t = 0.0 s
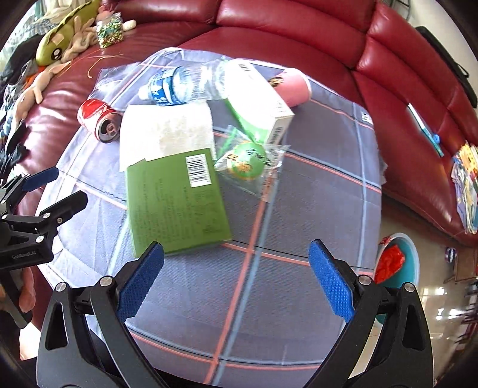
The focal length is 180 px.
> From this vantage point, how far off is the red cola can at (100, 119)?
20.2 centimetres.
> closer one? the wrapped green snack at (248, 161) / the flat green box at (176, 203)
The flat green box.
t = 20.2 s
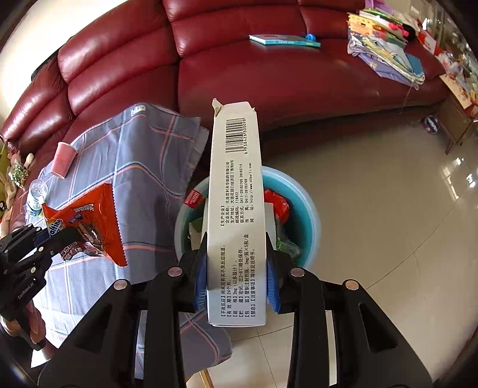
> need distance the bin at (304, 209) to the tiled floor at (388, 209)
68.5 centimetres.
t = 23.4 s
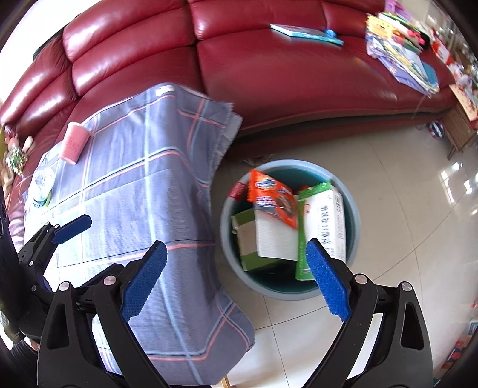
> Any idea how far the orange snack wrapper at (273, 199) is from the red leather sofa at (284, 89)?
33.2 centimetres.
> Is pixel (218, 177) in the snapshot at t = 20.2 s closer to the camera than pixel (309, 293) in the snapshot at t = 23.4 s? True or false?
True.
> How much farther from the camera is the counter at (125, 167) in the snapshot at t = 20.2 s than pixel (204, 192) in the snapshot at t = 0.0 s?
13.1 centimetres.
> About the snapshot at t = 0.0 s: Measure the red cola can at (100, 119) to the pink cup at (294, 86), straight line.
30.8 centimetres.
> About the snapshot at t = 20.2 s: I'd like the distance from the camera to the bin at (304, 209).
28.5 centimetres.
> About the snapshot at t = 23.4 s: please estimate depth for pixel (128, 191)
26.2 centimetres.
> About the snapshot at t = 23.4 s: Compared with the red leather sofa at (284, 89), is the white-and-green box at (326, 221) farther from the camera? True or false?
False.
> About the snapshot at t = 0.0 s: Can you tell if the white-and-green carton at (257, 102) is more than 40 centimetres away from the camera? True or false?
False.
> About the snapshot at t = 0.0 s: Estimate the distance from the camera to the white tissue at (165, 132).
22.2 centimetres.
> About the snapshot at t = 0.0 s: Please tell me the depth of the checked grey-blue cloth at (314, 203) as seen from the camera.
24.6 centimetres.
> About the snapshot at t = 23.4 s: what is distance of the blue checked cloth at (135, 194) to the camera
25.9 centimetres.
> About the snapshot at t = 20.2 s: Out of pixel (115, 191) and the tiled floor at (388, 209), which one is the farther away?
The tiled floor at (388, 209).
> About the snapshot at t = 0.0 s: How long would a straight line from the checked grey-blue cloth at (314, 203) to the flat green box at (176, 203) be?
18.5 centimetres.
